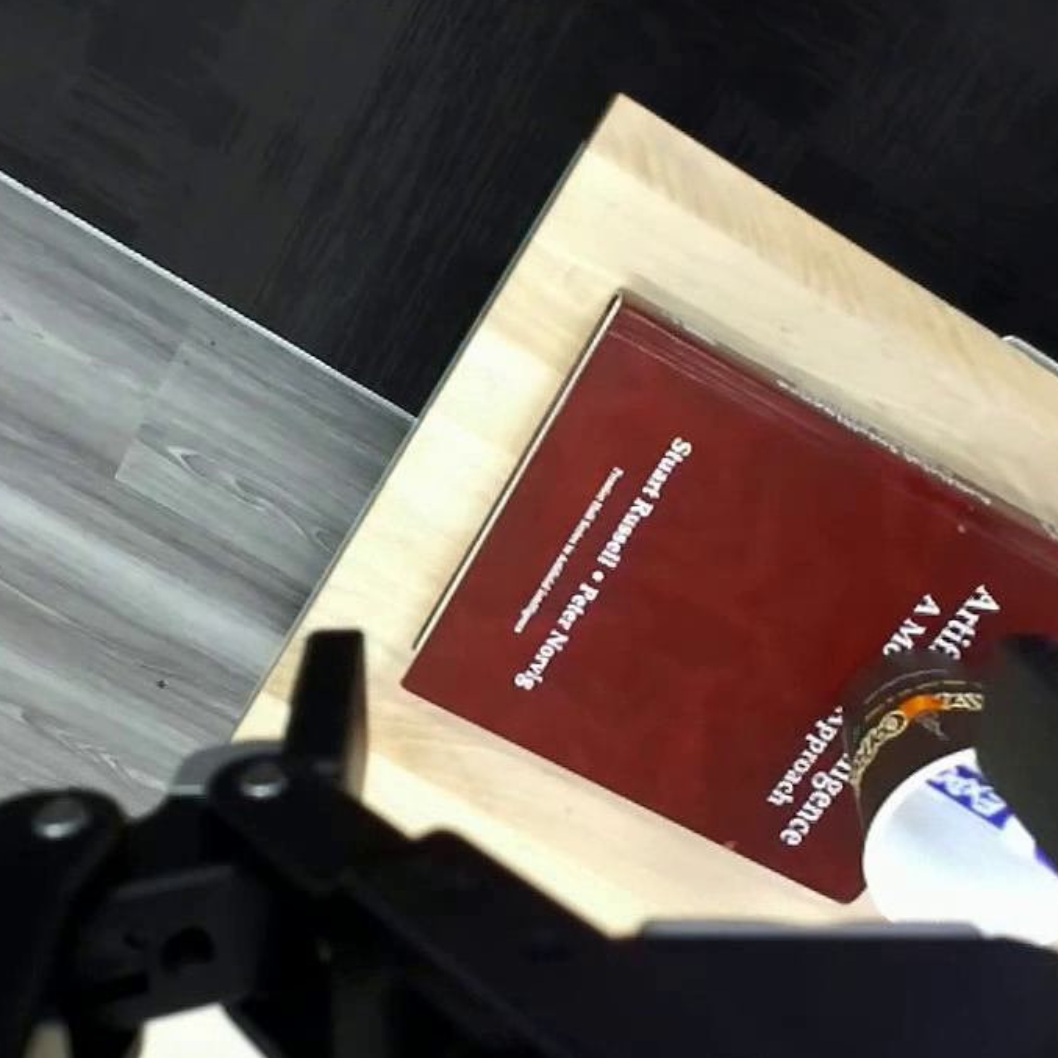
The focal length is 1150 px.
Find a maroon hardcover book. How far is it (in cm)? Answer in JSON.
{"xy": [724, 547], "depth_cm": 48.6}
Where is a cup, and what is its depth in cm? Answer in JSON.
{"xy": [952, 863], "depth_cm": 43.8}
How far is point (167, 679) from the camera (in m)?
1.587
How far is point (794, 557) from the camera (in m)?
0.486
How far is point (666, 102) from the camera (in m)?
1.261
